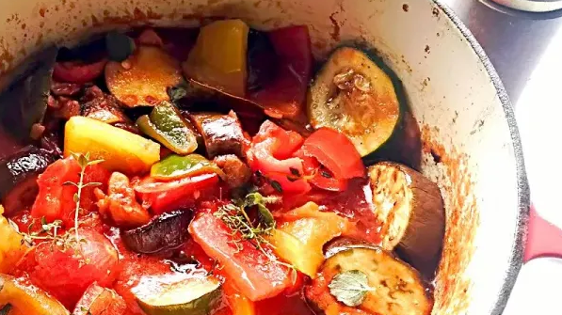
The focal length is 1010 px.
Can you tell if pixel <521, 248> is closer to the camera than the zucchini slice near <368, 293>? yes
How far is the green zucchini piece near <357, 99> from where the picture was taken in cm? around 38.4 centimeters
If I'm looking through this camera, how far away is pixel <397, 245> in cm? around 35.5 centimeters
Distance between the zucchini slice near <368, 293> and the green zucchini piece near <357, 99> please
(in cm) around 8.0 centimeters
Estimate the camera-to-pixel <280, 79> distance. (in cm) around 40.4 centimeters
